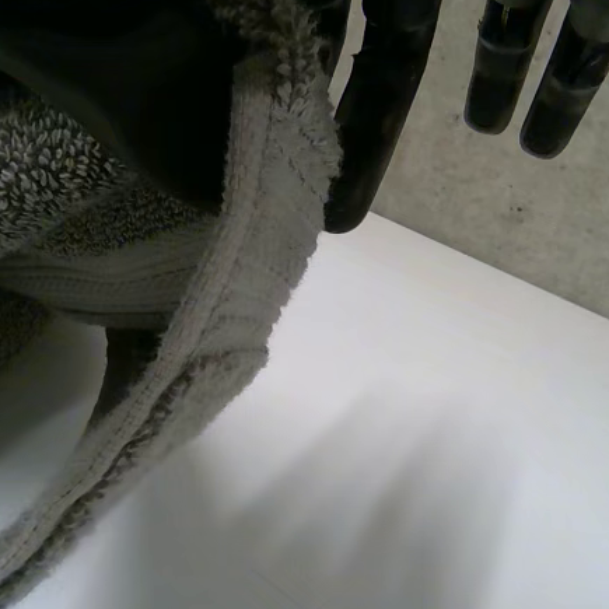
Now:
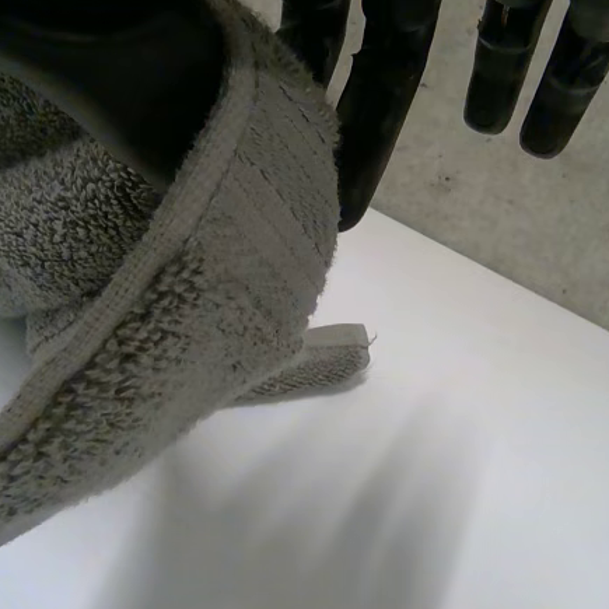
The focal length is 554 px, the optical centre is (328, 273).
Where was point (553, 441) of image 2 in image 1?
out of view
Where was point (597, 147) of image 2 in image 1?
out of view
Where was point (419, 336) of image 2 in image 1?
[515, 382]
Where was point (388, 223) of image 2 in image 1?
[459, 258]
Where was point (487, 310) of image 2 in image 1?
[578, 347]
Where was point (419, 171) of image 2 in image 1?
[489, 203]
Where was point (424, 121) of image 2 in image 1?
[493, 151]
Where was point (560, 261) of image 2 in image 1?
out of view
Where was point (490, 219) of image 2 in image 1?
[568, 249]
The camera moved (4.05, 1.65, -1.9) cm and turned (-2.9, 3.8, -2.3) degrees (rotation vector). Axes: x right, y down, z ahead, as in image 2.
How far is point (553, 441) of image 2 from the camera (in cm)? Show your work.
Match in image 1: out of view, so can't triangulate
Depth ≈ 41.5 cm
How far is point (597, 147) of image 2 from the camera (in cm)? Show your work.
Match in image 1: out of view, so can't triangulate
Depth ≈ 61.0 cm
